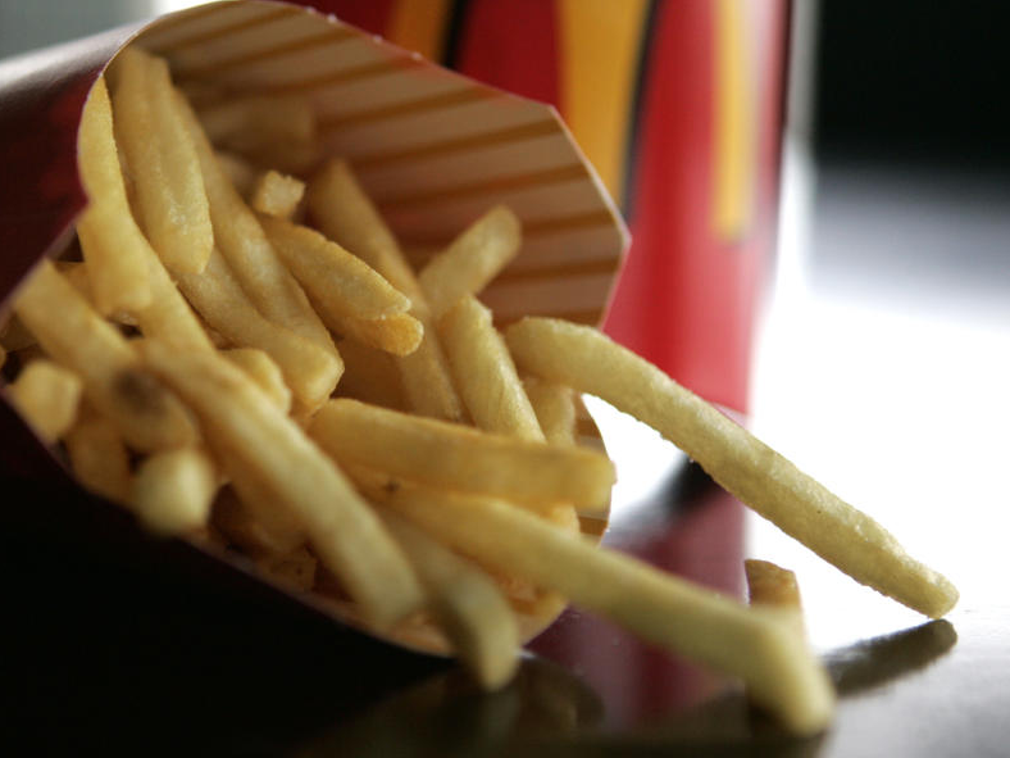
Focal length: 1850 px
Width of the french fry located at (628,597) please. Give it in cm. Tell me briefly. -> Something like 0.8 cm.
